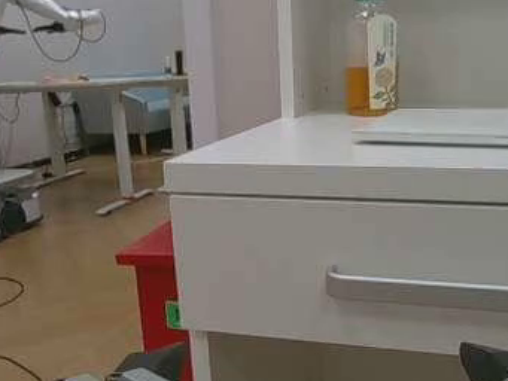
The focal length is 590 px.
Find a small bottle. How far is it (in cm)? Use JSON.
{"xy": [373, 29], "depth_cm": 68.6}
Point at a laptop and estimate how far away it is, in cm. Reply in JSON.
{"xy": [438, 130], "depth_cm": 48.9}
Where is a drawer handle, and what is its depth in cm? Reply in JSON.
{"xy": [438, 293], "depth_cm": 39.0}
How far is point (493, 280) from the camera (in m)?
0.398
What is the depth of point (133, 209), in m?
3.129
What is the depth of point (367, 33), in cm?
68.8
